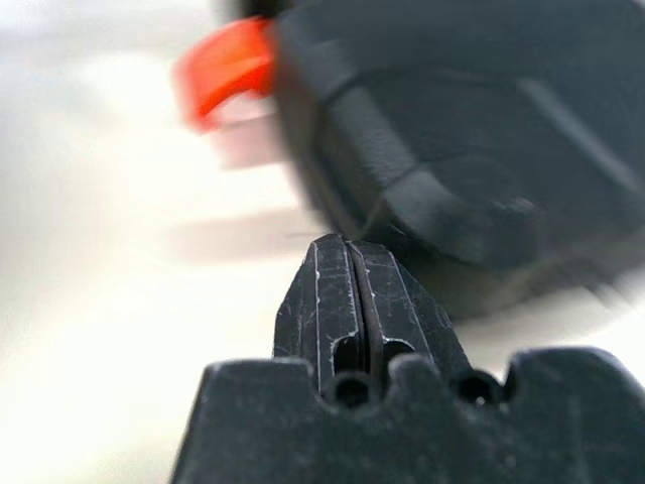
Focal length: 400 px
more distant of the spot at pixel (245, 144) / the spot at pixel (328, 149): spot at pixel (245, 144)
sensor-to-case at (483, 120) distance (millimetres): 97
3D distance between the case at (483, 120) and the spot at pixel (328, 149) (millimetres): 39
